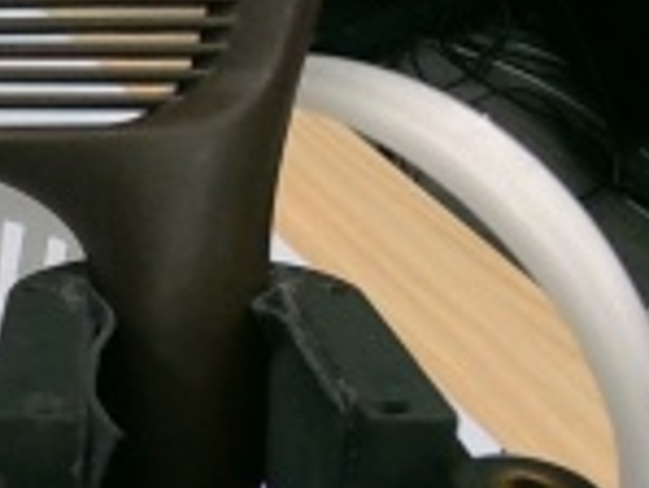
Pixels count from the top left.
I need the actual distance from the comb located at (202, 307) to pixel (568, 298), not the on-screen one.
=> About 4 cm.
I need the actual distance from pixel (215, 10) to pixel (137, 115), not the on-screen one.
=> About 1 cm.
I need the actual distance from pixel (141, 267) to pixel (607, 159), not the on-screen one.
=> About 171 cm.
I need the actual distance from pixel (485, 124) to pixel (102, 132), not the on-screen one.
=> About 5 cm.
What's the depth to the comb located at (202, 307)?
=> About 8 cm.
